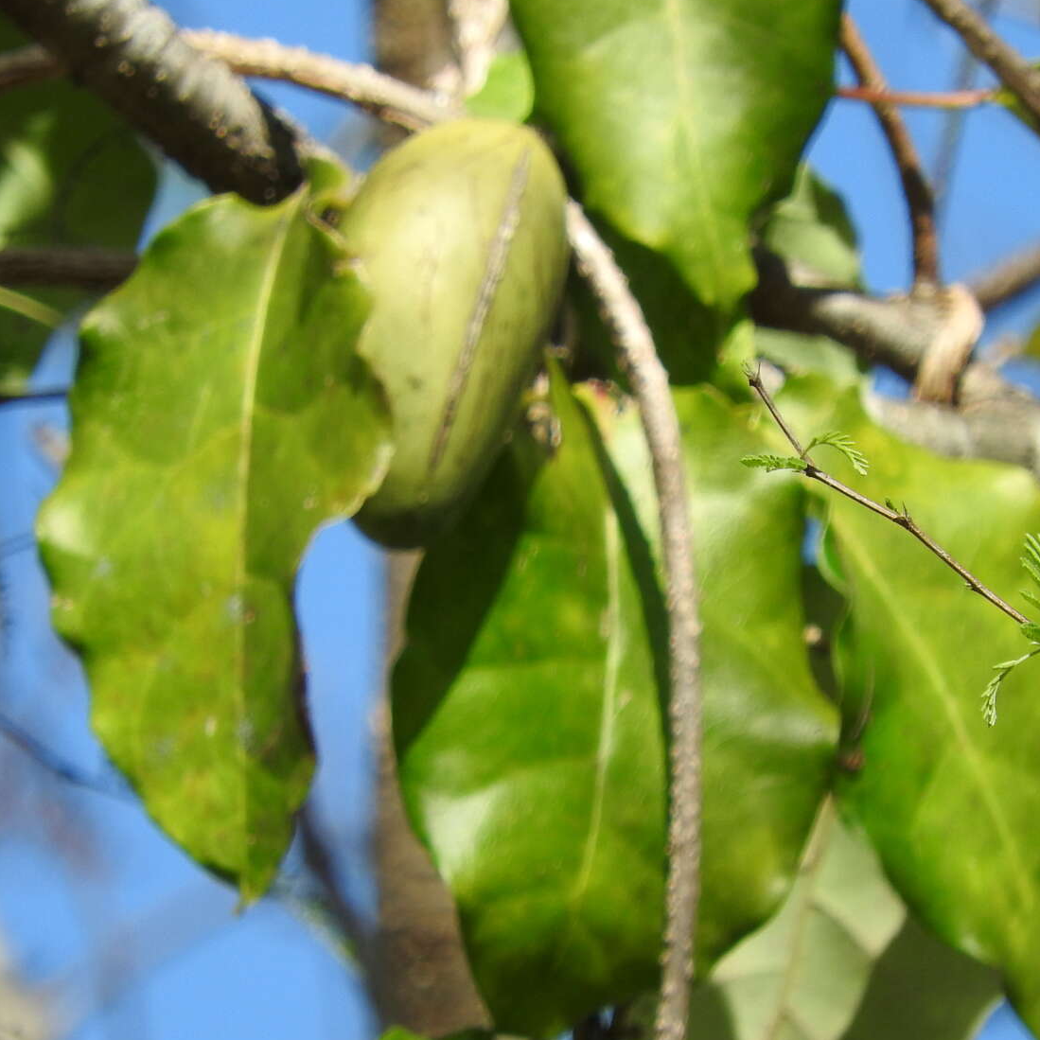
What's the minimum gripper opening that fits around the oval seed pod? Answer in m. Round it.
0.03 m
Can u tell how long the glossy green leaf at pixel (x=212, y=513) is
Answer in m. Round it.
0.11 m
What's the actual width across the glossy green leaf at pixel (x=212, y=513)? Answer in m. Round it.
0.05 m
